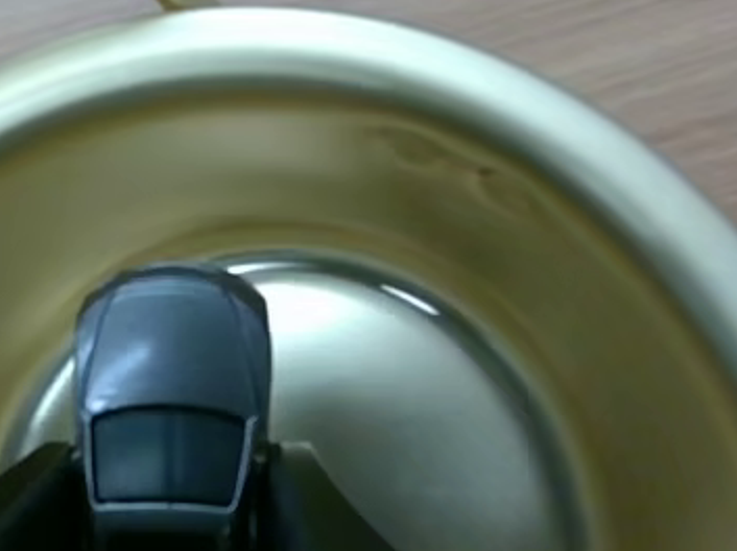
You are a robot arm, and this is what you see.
Operator: What's the distance from my viewpoint to the spot at pixel (314, 389)?
Robot: 0.171 m
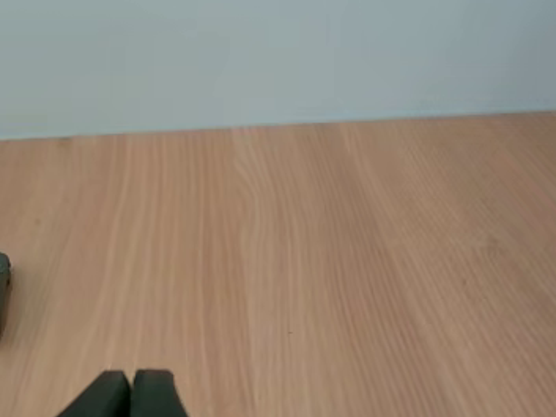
Operator: What's the distance from my viewpoint to the spot at pixel (512, 230)?
Robot: 0.379 m
